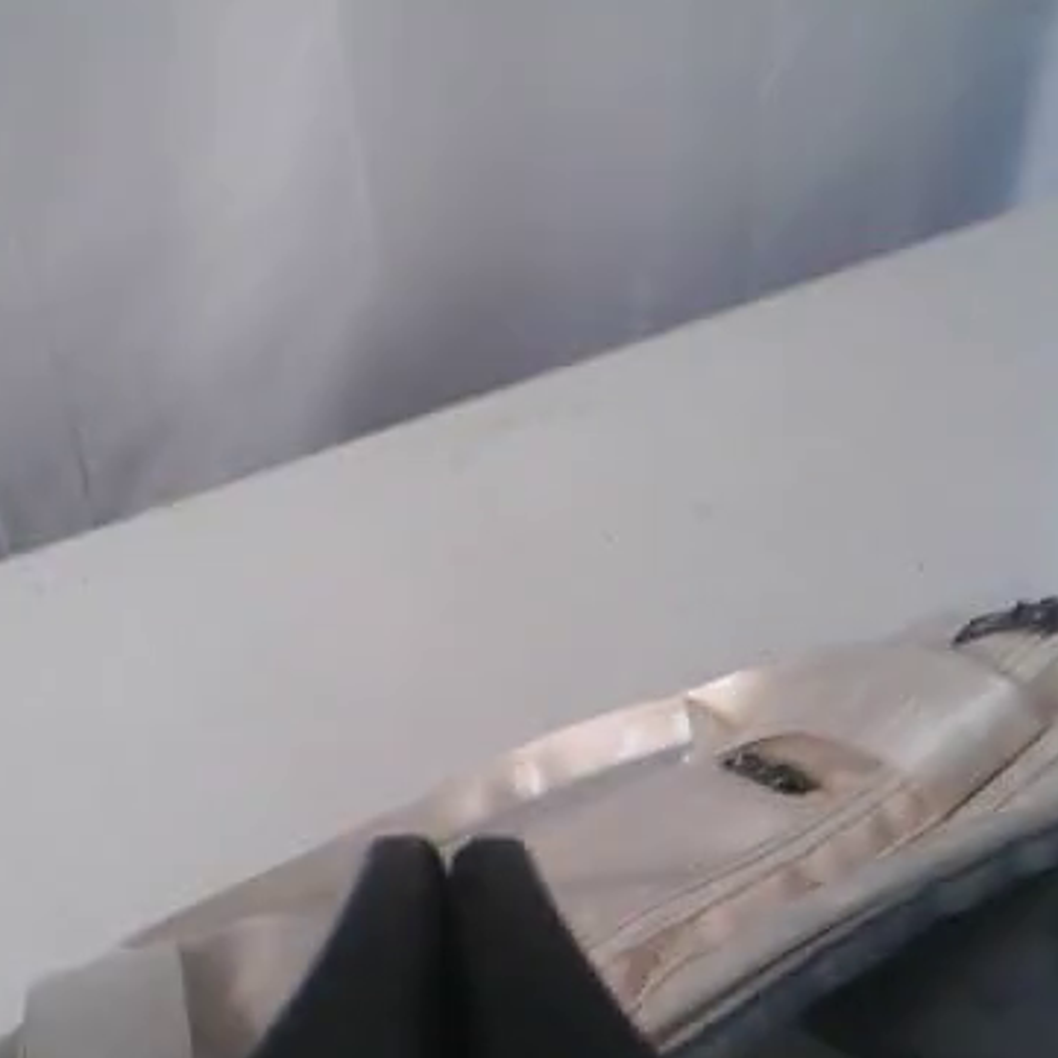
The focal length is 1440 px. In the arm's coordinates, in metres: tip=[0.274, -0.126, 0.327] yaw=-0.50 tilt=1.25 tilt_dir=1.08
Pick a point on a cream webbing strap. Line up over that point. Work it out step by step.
Cream webbing strap: pixel (112, 1047)
Going straight down, the gripper lands: below the picture
Offset right in the picture ≈ -0.091 m
Offset up in the picture ≈ 0.143 m
Picture right, in the arm's axes = (cos(yaw), sin(yaw)) = (cos(-0.50), sin(-0.50)) = (0.878, -0.479)
Picture up, in the arm's axes = (-sin(yaw), cos(yaw)) = (0.479, 0.878)
Move = offset right × picture right + offset up × picture up = -0.091 × (0.878, -0.479) + 0.143 × (0.479, 0.878) = (-0.011, 0.169) m
Goal = tip + move = (0.274, -0.126) + (-0.011, 0.169) = (0.263, 0.043) m
Length of the move = √((-0.011)² + 0.169²) = 0.169 m
Lined up before the move (within 0.02 m)? 0.169 ≥ 0.02, so no
